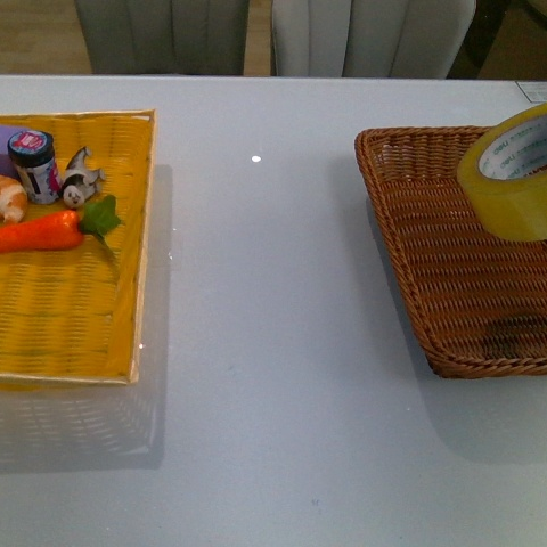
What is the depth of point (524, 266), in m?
0.51
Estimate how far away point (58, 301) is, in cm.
49.0
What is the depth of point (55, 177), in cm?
55.9
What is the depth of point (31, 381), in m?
0.43
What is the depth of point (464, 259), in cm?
51.0
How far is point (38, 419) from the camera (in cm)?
40.9
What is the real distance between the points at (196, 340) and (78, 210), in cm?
21.3
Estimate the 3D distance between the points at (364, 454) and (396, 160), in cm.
38.8
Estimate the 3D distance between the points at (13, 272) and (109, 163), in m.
0.21
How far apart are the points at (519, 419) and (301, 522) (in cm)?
22.1
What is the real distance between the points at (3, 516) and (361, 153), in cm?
53.3
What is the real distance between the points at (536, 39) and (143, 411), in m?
1.53
